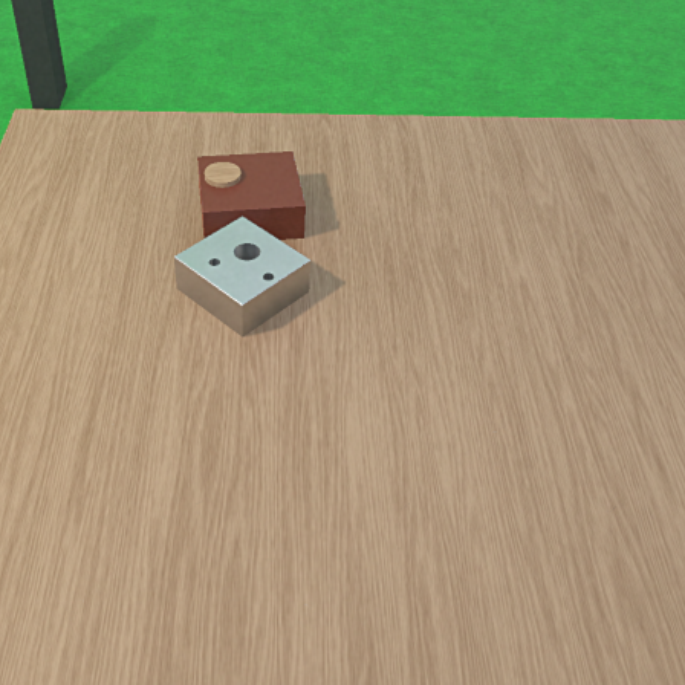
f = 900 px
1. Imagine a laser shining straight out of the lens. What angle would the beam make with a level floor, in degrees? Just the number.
45
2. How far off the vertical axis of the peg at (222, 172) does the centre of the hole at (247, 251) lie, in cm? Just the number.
15
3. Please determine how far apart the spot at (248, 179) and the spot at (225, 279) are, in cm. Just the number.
19
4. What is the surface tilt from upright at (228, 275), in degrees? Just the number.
90
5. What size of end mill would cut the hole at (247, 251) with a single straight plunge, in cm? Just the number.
3
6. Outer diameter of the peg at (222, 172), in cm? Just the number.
5
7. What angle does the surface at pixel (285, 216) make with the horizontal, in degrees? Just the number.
90
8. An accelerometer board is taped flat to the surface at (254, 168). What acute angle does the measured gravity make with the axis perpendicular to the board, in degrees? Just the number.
0
